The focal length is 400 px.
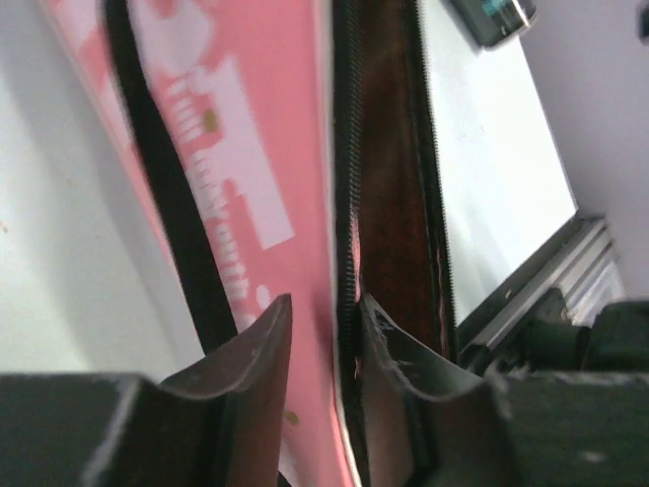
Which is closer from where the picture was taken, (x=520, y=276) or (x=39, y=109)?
(x=39, y=109)

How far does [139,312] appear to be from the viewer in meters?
0.245

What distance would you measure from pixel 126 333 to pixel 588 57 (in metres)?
0.680

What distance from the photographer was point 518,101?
20.91 inches

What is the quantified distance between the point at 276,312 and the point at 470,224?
37.0cm

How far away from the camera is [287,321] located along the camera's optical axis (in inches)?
4.78

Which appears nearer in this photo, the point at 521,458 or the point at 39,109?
the point at 521,458

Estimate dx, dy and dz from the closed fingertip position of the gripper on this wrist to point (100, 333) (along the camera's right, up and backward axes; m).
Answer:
(-0.132, -0.034, -0.083)

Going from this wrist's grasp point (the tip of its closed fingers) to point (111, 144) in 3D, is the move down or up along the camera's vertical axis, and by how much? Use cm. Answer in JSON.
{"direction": "up", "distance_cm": 8.2}

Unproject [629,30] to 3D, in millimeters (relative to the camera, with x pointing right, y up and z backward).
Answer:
(402, 288, -525)

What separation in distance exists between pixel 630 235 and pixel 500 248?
31.7 cm

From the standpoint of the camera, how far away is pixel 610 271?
62.9 centimetres

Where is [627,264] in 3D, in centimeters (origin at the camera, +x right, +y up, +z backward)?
(49.3, -2.9, -64.6)

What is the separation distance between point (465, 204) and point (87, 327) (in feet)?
1.229

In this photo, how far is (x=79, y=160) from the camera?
0.773 feet

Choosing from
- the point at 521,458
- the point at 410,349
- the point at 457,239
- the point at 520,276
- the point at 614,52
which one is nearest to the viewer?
the point at 521,458

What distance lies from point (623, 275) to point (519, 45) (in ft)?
1.350

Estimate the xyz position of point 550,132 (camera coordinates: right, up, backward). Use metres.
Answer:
(0.326, 0.167, -0.576)

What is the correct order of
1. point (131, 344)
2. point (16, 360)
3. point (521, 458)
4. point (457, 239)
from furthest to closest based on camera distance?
1. point (457, 239)
2. point (131, 344)
3. point (16, 360)
4. point (521, 458)

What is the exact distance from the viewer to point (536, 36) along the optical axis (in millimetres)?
599

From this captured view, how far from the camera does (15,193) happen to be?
21.7cm

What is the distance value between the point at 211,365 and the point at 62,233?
0.648 feet

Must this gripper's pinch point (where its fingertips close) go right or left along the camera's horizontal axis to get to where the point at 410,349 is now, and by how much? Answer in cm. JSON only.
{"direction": "right", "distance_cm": 2.1}

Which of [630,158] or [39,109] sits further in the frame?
[630,158]

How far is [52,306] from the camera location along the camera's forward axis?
0.723 ft

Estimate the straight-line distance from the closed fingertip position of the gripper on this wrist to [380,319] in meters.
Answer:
0.040

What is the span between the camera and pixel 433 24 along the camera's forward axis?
1.456 ft
